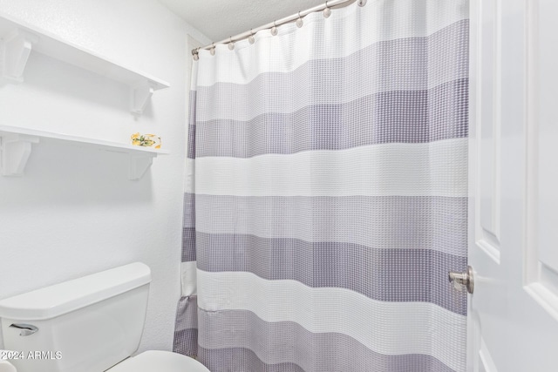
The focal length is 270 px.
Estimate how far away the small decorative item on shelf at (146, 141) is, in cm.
123.8
